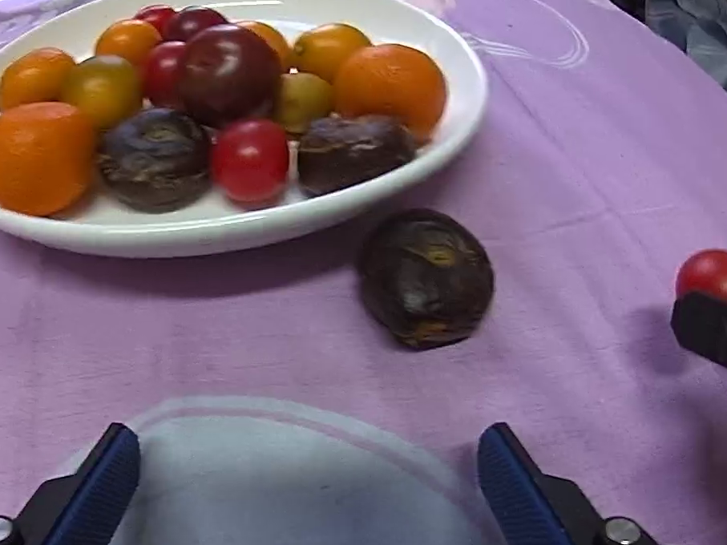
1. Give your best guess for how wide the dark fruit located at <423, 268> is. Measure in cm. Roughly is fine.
4 cm
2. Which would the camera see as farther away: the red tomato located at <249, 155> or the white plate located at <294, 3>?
The white plate.
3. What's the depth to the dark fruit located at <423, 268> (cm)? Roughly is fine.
Roughly 14 cm.
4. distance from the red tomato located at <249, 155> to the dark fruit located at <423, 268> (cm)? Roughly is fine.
Approximately 7 cm.
